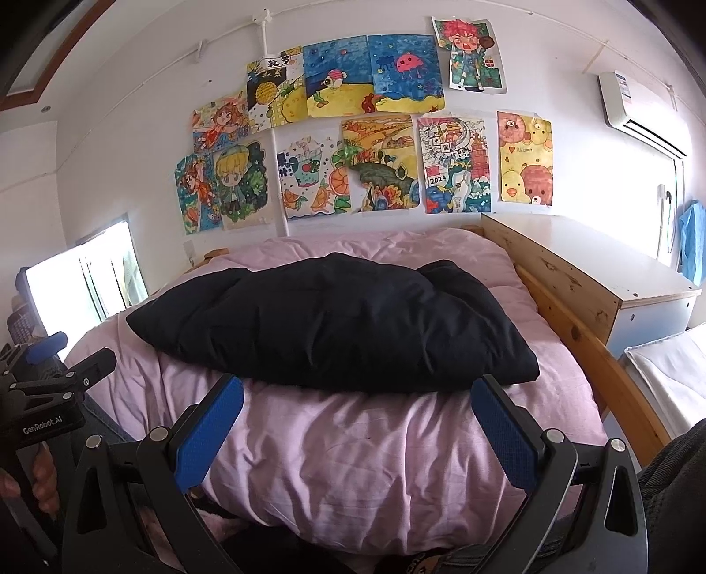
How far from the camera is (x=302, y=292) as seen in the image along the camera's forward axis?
1.030ft

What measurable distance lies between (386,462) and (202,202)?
1.224 metres

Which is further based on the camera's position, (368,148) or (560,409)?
(368,148)

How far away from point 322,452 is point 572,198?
131.7cm

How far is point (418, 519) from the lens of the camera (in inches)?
7.89

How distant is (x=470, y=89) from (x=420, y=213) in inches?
21.91

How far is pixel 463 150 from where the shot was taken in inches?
33.89

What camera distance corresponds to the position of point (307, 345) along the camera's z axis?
0.259m

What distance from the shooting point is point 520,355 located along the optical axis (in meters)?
0.242

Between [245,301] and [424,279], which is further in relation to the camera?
[424,279]

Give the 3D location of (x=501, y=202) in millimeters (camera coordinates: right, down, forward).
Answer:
(578, -368, 927)

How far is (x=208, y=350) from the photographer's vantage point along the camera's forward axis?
27.0 centimetres

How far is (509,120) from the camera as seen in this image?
0.779 meters

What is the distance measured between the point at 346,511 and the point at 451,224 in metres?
0.995

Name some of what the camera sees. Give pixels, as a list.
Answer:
- white wall [133,111]

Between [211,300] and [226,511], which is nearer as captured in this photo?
[226,511]

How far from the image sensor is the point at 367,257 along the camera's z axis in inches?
32.68

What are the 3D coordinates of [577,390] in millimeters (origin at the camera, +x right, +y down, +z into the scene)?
(277, 119, 241)
